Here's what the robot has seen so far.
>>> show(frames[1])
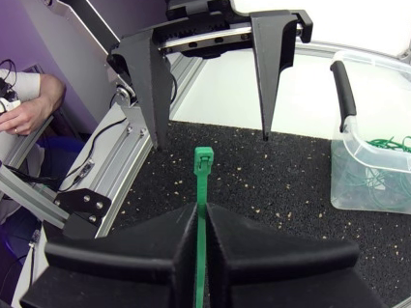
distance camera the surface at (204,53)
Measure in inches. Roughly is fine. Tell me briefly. The surface at (204,53) sits about 6 inches away.
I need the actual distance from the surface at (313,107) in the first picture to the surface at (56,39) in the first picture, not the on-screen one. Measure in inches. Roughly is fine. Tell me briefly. I'd say 55 inches.
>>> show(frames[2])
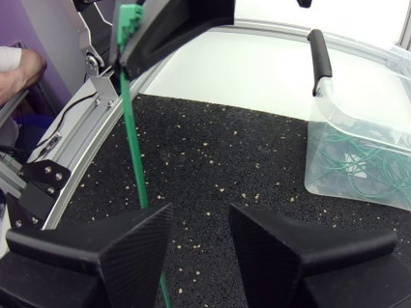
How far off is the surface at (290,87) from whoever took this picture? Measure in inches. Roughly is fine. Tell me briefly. Roughly 17 inches from the viewpoint.
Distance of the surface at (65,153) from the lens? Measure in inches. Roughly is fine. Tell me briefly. It's 14 inches away.
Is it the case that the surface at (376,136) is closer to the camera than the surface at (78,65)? yes
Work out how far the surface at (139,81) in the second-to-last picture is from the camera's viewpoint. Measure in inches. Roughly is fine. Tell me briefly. I'd say 5 inches.
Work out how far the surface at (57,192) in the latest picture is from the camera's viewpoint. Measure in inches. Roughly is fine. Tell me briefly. Roughly 12 inches from the viewpoint.
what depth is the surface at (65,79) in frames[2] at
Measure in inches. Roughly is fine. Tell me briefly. It's roughly 47 inches from the lens.
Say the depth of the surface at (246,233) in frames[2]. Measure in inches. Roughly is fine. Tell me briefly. It's 3 inches away.
